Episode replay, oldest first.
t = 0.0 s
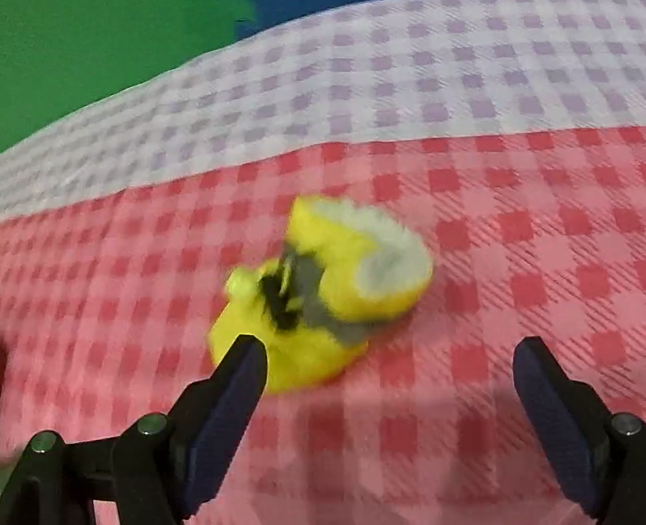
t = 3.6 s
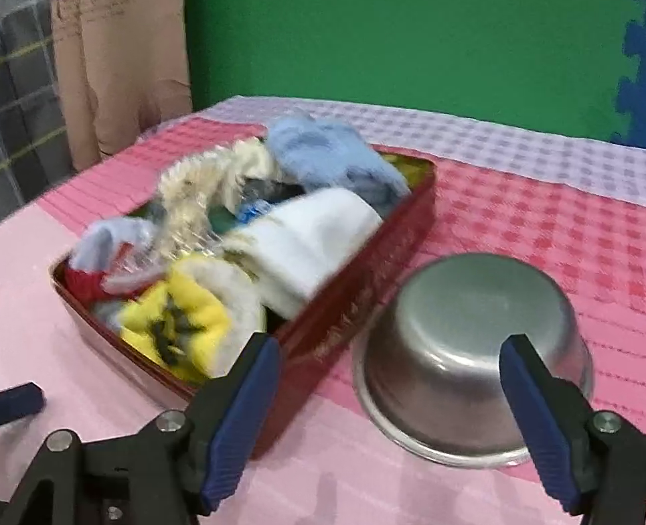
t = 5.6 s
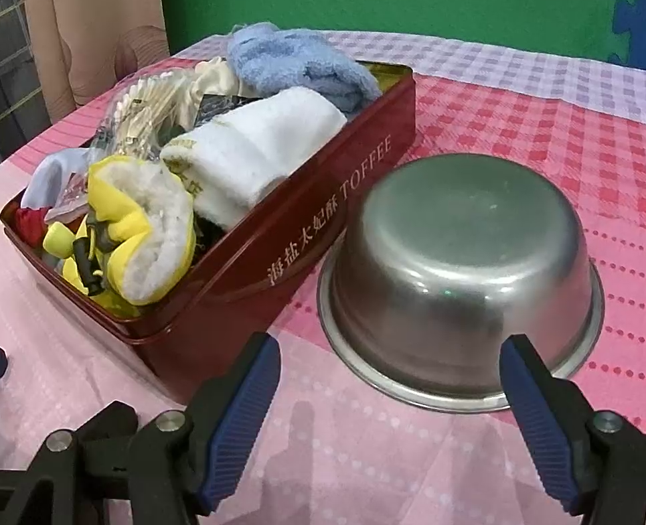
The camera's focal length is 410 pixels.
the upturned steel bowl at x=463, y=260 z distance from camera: 0.130m
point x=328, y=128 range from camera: 0.184m
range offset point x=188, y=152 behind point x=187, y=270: 0.030m
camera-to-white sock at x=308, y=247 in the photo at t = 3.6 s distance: 0.203m
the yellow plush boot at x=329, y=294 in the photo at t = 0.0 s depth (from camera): 0.123m
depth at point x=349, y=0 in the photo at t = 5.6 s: 0.487m
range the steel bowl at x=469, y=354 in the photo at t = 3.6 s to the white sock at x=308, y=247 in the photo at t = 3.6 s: 0.091m
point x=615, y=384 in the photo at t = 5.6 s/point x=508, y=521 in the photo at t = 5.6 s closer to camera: point x=508, y=521 in the photo at t = 5.6 s
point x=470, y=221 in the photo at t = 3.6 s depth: 0.309m
